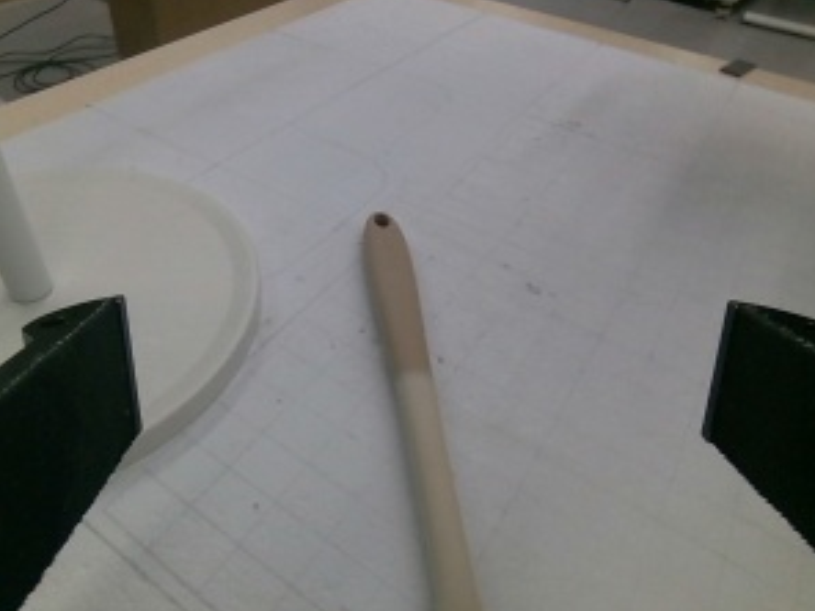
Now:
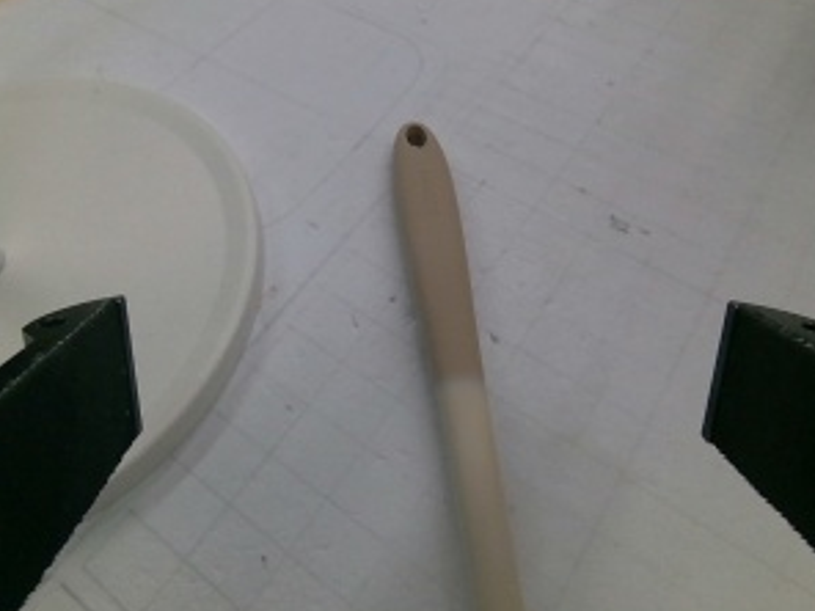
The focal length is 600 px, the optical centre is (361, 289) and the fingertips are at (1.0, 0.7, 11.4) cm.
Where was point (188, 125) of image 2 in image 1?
[205, 205]
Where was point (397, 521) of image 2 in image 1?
[364, 481]
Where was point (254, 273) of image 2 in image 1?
[254, 308]
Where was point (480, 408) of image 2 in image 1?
[431, 405]
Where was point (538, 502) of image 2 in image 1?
[474, 470]
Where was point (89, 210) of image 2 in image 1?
[124, 256]
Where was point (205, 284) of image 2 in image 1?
[214, 311]
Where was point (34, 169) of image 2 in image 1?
[80, 225]
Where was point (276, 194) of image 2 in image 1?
[272, 257]
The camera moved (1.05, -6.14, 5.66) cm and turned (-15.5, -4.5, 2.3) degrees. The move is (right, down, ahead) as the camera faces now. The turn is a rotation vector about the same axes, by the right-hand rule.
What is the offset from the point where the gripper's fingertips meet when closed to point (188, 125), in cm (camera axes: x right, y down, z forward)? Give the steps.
Match in image 1: (205, 205)
Lens distortion: small
Corrected for the turn = (205, 205) rotated by (15.5, 4.5, -2.3) degrees = (238, 38)
Parallax in y = 38 - 125 = -87 px
Pixels from centre = 38 - 289 = -251 px
Depth = (focal length * move down - pixels from centre * move ahead) / parallax = (600 * (-6.14) - (-251) * 5.66) / (-87) = (-3684 - (-1420.66)) / (-87) = -2263.34 / (-87) = 26.0 cm
Right of the camera = (x - centre x) * depth / focal length = (188 - 361) * 26.0 / 600 = -7.5 cm
Down from the camera = (y - centre y) * depth / focal length = (125 - 289) * 26.0 / 600 = -7.1 cm
Offset = (right, down, depth) - fingertips = (-7.5, -7.1, 26.0) - (1.0, 0.7, 11.4) = (-8.5, -7.8, 14.6) cm
Between the fingers? no
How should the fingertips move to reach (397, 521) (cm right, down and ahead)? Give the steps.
Match in image 1: (364, 481)
Lens distortion: small
Corrected for the turn = (364, 481) rotated by (15.5, 4.5, -2.3) degrees = (414, 312)
Parallax in y = 312 - 521 = -209 px
Pixels from centre = 312 - 289 = 23 px
Depth = (focal length * move down - pixels from centre * move ahead) / parallax = (600 * (-6.14) - 23 * 5.66) / (-209) = (-3684 - 130.18) / (-209) = -3814.18 / (-209) = 18.2 cm
Right of the camera = (x - centre x) * depth / focal length = (397 - 361) * 18.2 / 600 = 1.1 cm
Down from the camera = (y - centre y) * depth / focal length = (521 - 289) * 18.2 / 600 = 7.0 cm
Offset = (right, down, depth) - fingertips = (1.1, 7.0, 18.2) - (1.0, 0.7, 11.4) = (0.1, 6.3, 6.8) cm
Between the fingers? no
